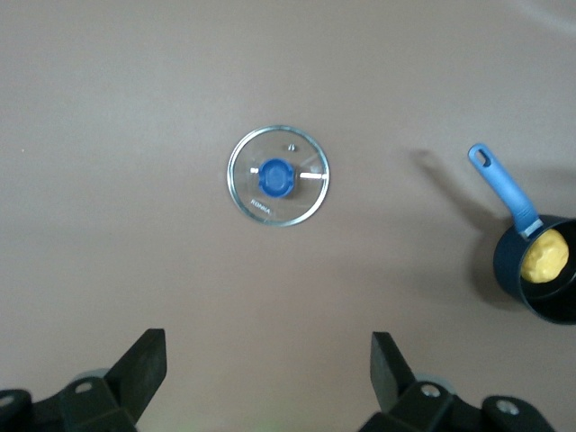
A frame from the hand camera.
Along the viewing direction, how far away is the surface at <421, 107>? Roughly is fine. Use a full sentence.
From where the picture was taken, the surface at <421, 107> is about 58 centimeters away.
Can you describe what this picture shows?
A clear round lid with a blue knob lies on a plain pale surface, with a dark blue-handled pot containing something yellow at the right and two black gripper fingers at the bottom.
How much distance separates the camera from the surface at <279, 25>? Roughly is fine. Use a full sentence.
The depth of the surface at <279, 25> is 57 centimeters.
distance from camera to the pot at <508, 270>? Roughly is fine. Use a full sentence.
The camera's distance to the pot at <508, 270> comes out to 56 centimeters.
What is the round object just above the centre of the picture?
A clear lid with a blue knob
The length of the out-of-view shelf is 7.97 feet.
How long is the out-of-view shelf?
The shelf is 7.97 feet long.
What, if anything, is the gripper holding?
The gripper isn't holding anything.
